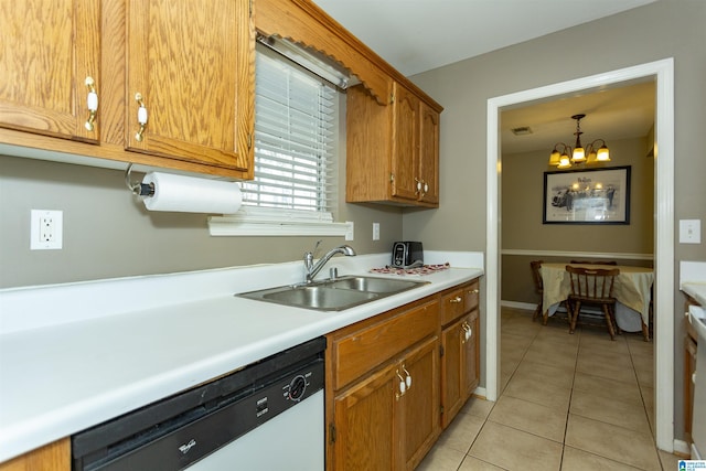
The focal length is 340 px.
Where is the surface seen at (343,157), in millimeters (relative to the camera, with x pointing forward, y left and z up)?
(2139, 59, 491)

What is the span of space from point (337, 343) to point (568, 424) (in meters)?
1.81

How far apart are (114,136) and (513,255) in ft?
17.3

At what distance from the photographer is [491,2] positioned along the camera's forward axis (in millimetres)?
1847

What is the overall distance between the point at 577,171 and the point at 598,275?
1842mm

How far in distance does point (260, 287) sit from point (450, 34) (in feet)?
6.26

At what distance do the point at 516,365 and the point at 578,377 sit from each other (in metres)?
0.44

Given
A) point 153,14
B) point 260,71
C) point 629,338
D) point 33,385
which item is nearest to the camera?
point 33,385

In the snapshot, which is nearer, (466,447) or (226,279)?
(226,279)

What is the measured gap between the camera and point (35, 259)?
0.96 meters

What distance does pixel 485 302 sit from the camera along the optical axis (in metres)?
2.35

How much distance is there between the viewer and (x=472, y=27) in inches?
81.1

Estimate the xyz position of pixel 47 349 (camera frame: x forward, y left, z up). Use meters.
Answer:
(0.78, 0.70, -0.26)

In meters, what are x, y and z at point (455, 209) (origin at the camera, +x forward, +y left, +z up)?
(2.51, -0.75, 0.19)

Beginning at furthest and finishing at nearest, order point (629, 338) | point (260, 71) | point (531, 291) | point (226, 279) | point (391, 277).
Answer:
point (531, 291), point (629, 338), point (391, 277), point (260, 71), point (226, 279)

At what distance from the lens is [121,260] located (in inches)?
44.6

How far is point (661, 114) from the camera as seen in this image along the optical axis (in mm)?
1789

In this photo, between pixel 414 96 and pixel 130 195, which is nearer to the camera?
pixel 130 195

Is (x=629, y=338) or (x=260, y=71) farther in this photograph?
(x=629, y=338)

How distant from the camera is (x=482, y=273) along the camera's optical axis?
2307 millimetres

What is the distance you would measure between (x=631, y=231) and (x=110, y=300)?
546 cm

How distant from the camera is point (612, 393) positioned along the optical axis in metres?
2.40

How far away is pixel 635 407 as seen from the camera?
2.19 m
